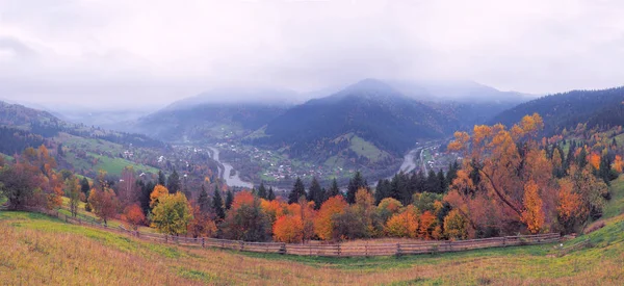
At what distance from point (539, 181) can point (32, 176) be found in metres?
80.2

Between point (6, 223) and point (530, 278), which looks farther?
point (6, 223)

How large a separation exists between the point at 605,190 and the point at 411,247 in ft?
135

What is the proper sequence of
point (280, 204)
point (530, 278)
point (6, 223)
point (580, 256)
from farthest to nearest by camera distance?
point (280, 204), point (6, 223), point (580, 256), point (530, 278)

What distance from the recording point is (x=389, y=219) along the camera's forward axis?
5691 centimetres

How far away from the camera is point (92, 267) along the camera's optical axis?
17.0m

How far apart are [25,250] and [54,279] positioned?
170 inches

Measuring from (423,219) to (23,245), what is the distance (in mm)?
52429

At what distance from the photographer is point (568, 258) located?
937 inches

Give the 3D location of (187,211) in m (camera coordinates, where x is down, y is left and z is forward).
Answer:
(11.72, 21.22, 57.97)

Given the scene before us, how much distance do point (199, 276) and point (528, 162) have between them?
42.7 metres

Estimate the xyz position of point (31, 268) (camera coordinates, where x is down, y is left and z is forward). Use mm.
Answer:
(5498, 12246, 14836)

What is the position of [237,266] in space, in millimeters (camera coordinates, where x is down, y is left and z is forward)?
(9630, 5786, 26422)

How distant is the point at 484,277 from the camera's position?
19.7 meters

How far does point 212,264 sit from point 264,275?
4450mm

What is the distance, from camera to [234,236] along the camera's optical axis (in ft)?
157

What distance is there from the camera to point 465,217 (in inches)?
1907

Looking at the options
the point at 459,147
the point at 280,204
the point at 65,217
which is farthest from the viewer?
the point at 280,204

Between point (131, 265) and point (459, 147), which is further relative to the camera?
point (459, 147)

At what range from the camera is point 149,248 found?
27984 mm

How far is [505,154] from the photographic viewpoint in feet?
145

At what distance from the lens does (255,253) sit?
35281mm

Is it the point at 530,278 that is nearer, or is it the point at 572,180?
the point at 530,278
